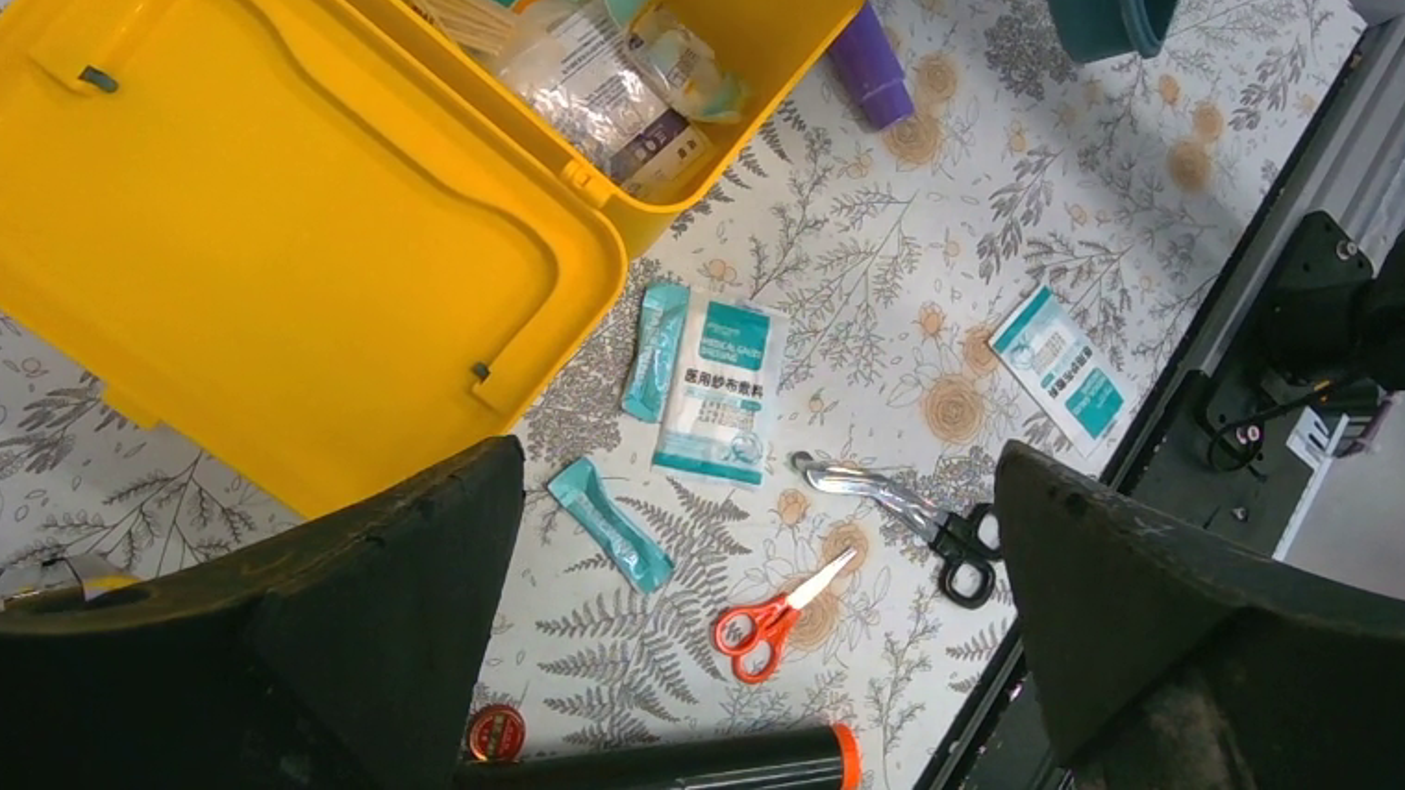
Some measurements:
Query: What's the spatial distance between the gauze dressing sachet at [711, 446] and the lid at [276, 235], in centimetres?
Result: 22.2 cm
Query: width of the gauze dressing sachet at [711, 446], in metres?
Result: 0.056 m
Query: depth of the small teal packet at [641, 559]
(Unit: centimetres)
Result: 40.5 cm
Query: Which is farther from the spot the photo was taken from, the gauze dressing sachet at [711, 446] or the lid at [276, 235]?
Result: the gauze dressing sachet
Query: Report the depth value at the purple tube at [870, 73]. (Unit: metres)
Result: 0.453 m
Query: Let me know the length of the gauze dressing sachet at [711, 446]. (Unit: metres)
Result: 0.097 m
